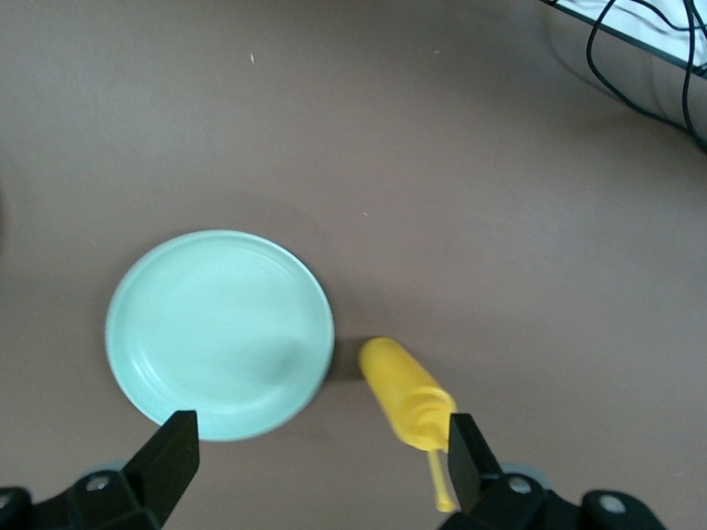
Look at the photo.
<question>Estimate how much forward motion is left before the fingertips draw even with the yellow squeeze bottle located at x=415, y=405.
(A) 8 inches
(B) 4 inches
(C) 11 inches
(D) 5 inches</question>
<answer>D</answer>
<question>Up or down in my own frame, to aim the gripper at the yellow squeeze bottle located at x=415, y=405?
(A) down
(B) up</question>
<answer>A</answer>
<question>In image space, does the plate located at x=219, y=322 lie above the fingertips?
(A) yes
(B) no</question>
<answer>A</answer>
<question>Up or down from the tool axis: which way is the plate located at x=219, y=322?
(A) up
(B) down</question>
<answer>B</answer>
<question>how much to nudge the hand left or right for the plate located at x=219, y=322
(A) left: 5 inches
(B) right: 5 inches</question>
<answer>A</answer>
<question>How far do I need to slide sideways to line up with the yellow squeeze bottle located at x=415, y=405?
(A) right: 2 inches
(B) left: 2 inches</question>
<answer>A</answer>
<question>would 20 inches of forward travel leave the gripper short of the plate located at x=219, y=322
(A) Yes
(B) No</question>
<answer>B</answer>
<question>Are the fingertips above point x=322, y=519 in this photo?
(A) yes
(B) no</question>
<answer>A</answer>
